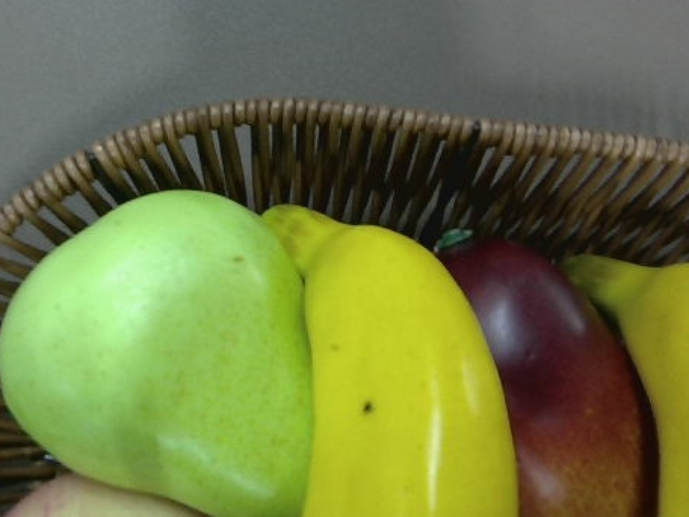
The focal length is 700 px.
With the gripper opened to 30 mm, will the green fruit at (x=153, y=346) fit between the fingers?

No.

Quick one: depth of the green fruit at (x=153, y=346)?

149 mm.

